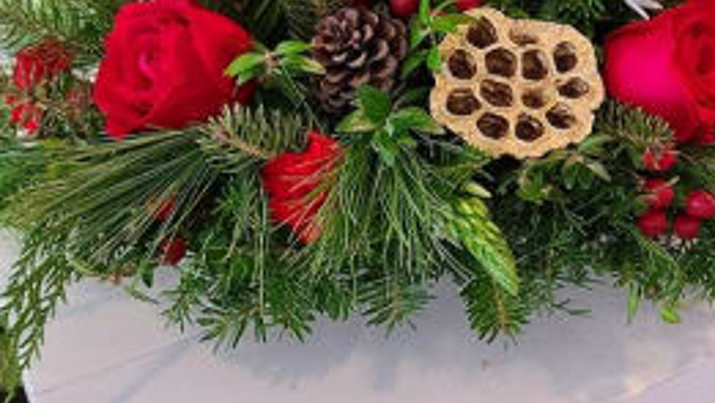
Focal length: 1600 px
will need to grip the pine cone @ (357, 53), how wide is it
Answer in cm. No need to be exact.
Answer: Approximately 5 centimeters.
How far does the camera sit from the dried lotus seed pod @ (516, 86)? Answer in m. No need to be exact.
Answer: Approximately 0.72 meters.
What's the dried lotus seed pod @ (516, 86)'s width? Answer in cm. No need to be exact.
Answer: Approximately 8 centimeters.
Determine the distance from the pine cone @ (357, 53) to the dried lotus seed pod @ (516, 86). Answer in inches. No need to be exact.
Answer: Approximately 3 inches.
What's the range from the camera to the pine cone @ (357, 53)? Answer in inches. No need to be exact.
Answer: Approximately 29 inches.
